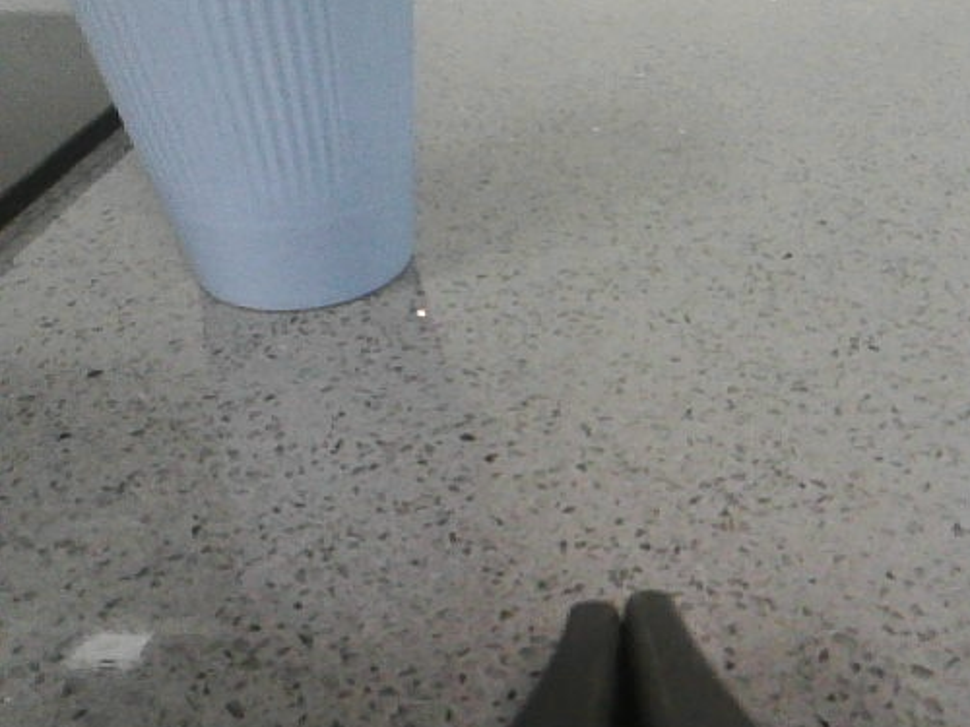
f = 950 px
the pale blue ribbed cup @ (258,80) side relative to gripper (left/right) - Left.
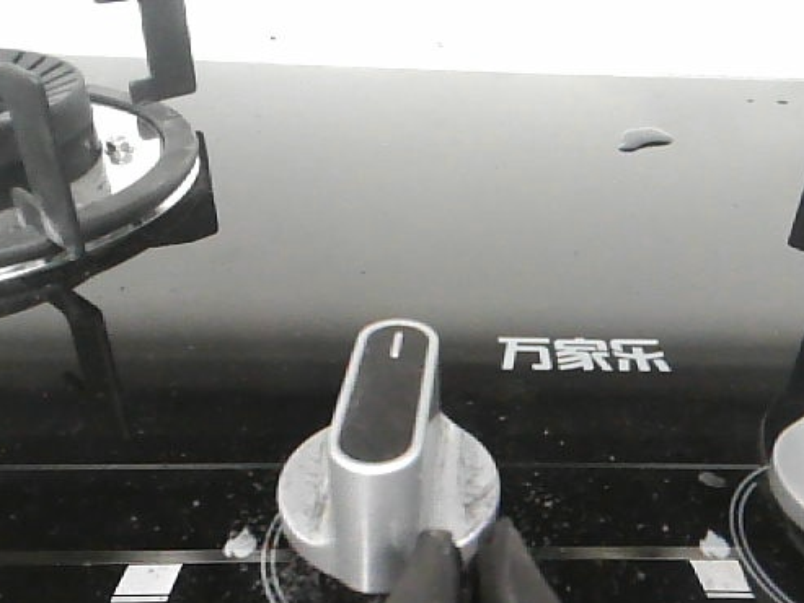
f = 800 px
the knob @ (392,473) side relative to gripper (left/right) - Left.
